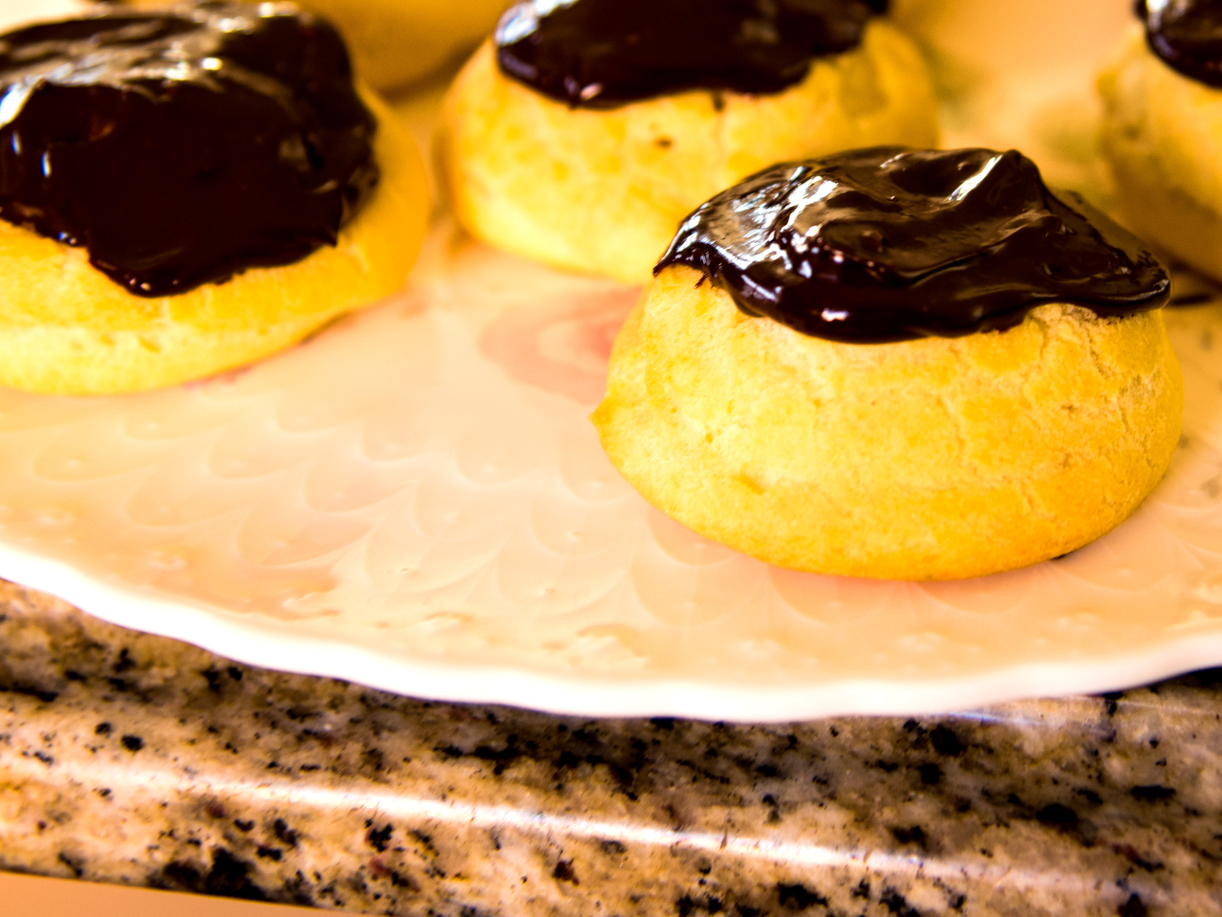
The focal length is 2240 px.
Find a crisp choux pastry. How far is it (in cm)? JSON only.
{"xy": [895, 370], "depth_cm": 25.7}
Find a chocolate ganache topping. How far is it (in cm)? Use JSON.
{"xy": [912, 247], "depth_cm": 26.3}
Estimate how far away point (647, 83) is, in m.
0.312
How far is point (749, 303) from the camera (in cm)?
26.3
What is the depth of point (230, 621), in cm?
25.2
